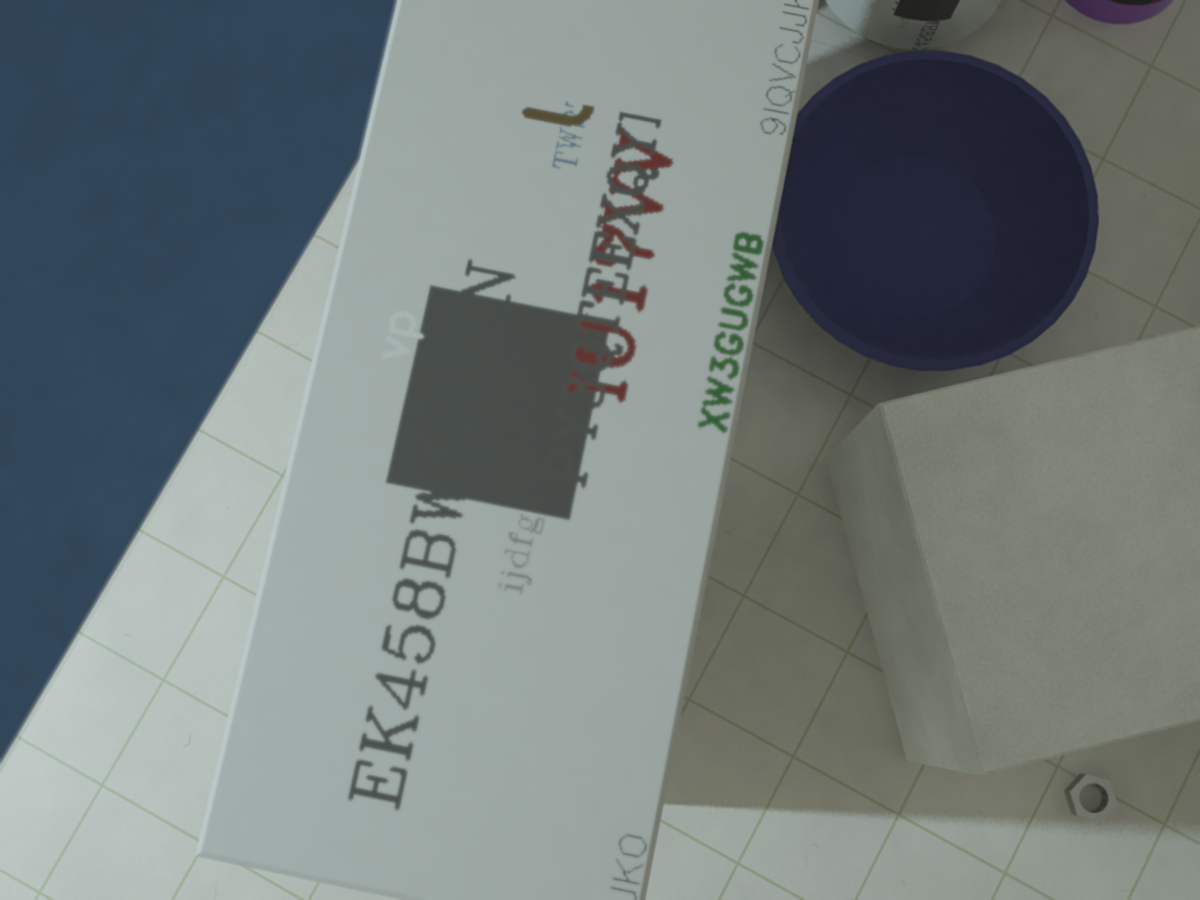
Q: Is the nut seen at <1105, 797> at a shallower depth than the surface at <616, 719>? (yes/no)
A: no
Q: Calculate the distance from the surface at <171, 129> to the nut seen at <1105, 797>. Use inches. No need to be exact. Leave out the unit.
A: 42
Q: Range to the bowl seen at <935, 211>? Use inches. No need to be exact. Leave out the unit.
A: 20
Q: Tell me the distance from the viewpoint to the surface at <913, 668>. Use inches. No need to be exact. Leave out the unit.
A: 18
